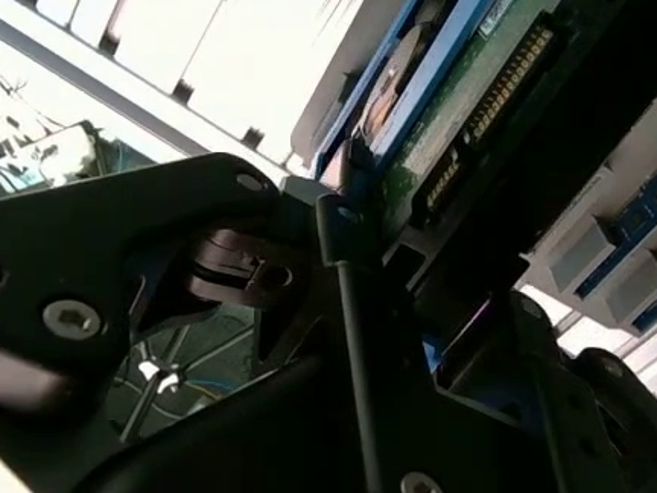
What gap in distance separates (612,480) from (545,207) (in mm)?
53

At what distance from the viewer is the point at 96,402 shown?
2.86 inches

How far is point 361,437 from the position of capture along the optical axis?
70 millimetres

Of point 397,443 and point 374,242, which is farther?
point 374,242

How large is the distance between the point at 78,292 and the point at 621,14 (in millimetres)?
96

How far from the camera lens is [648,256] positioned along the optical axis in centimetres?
29.3

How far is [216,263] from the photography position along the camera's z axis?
0.11 m

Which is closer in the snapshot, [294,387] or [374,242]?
[294,387]

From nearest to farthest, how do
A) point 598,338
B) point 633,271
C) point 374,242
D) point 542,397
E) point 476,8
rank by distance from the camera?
point 542,397 → point 374,242 → point 476,8 → point 633,271 → point 598,338

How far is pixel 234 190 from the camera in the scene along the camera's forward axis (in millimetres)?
109

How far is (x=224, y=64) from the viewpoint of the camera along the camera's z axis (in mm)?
283

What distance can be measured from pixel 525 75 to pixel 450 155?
2.1cm

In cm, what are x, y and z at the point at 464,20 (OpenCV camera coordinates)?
(3.3, -5.4, 14.3)

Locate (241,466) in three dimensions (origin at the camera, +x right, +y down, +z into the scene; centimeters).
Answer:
(-1.0, 2.5, 6.8)

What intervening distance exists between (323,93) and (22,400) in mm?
235

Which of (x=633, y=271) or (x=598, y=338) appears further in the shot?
(x=598, y=338)

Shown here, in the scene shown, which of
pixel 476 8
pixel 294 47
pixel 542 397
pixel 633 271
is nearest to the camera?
pixel 542 397

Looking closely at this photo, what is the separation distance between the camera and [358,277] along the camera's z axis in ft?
0.32

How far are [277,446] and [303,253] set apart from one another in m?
0.05

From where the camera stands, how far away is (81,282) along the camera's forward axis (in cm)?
7.7

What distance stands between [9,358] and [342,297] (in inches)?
1.77

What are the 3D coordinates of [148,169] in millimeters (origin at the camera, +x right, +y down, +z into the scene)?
(-30, -13, 102)

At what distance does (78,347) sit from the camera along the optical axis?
2.73 inches
